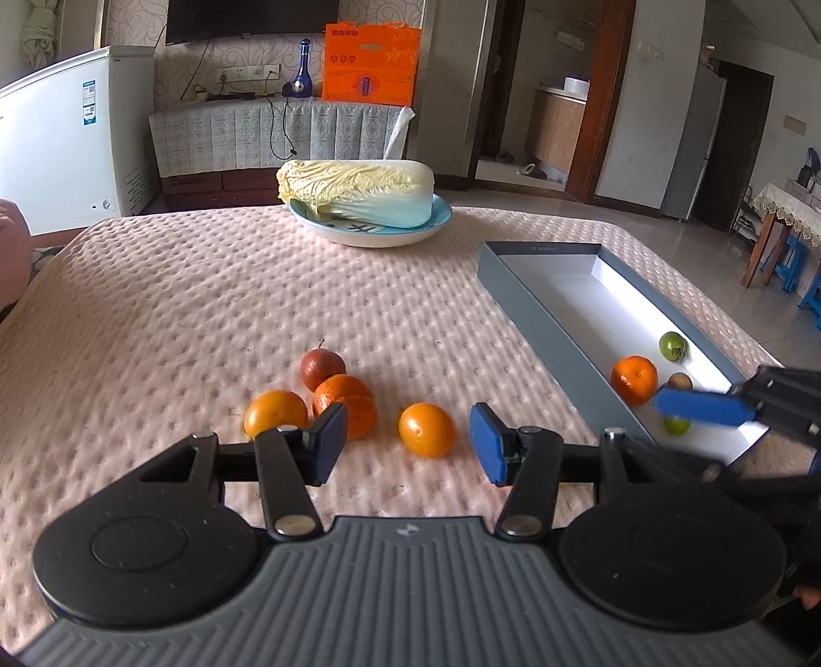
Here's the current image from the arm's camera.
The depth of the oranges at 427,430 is 208 mm.
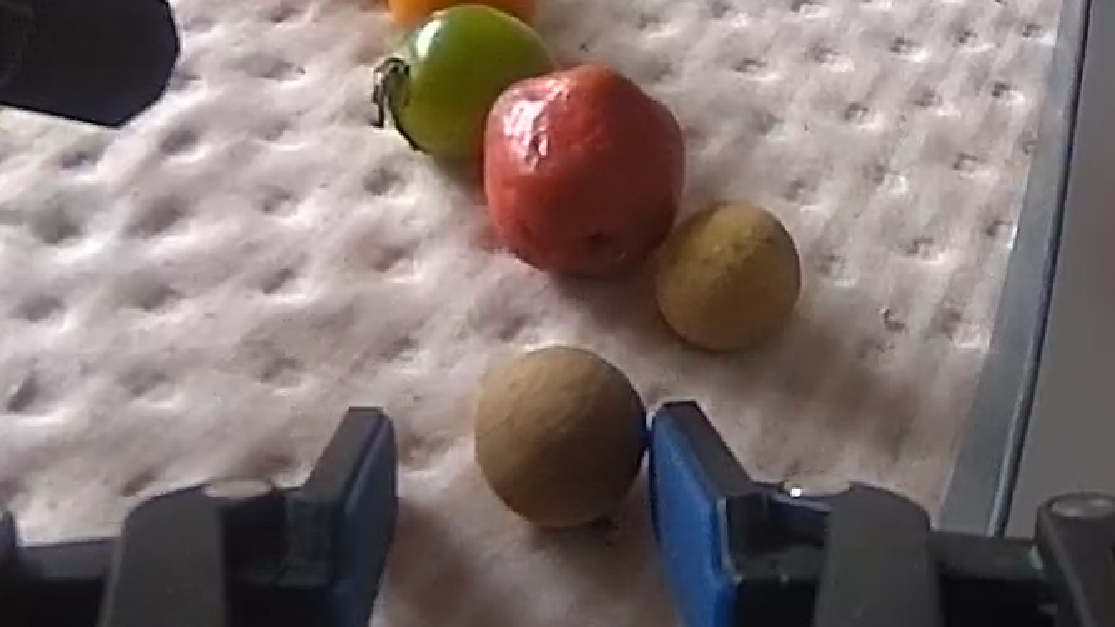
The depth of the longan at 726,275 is 186 mm.
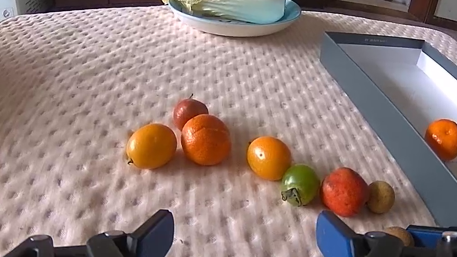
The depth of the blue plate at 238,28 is 433 mm.
